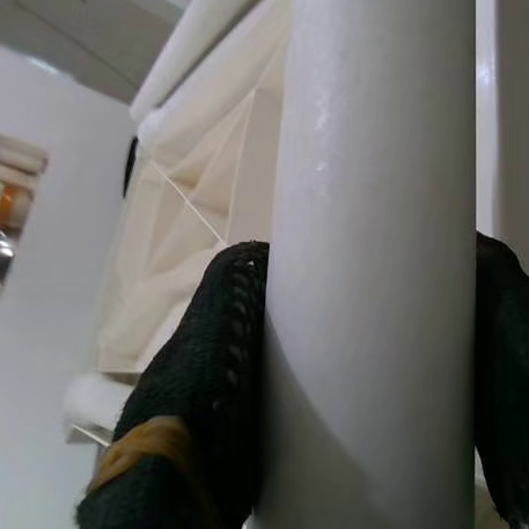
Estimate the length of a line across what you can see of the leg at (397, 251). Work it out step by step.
Physical size ≈ 3.1 cm
Endpoints: (271, 250), (475, 252)
Apparent size = √((475 − 271)² + (252 − 250)²) = 204 px
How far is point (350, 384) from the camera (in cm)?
6.2
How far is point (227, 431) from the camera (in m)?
0.06
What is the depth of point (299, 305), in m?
0.07
